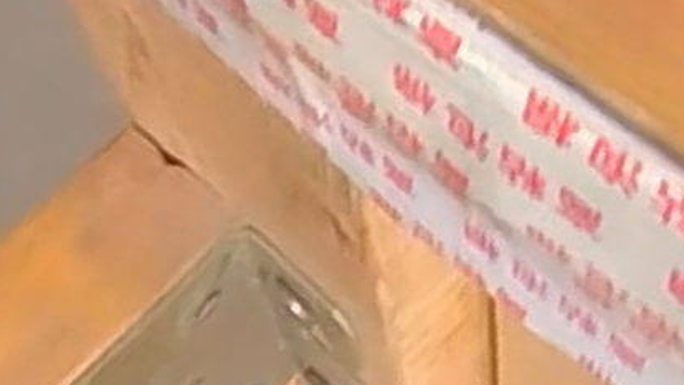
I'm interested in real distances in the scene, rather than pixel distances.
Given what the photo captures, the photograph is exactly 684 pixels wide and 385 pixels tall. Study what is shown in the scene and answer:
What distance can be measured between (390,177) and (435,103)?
1.32 inches

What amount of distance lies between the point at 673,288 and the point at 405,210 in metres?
0.053

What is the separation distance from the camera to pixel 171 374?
0.945 ft

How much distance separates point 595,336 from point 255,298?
149 millimetres

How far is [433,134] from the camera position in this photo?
143mm

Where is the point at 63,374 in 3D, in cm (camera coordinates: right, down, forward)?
(-5.5, 3.6, 26.3)

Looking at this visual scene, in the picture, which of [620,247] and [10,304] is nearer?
[620,247]

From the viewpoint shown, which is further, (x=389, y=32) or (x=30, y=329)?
(x=30, y=329)

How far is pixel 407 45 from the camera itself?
133 mm

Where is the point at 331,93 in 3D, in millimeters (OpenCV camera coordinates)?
(-1, -12, 161)

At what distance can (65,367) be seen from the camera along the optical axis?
0.863 feet

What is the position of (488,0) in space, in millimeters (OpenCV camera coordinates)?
(14, -19, 126)

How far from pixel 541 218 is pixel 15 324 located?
0.161 m

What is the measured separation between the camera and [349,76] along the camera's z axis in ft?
0.492

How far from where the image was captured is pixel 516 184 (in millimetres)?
136

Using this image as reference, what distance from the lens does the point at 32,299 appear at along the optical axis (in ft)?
0.891

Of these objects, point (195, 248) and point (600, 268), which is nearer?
point (600, 268)

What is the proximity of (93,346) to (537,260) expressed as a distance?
13.7cm

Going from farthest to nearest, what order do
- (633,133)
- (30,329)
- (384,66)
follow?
(30,329)
(384,66)
(633,133)

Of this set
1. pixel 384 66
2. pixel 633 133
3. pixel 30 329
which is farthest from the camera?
pixel 30 329

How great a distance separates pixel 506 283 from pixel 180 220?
4.92 inches

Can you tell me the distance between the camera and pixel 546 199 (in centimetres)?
13.4

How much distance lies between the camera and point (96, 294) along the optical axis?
0.887 feet
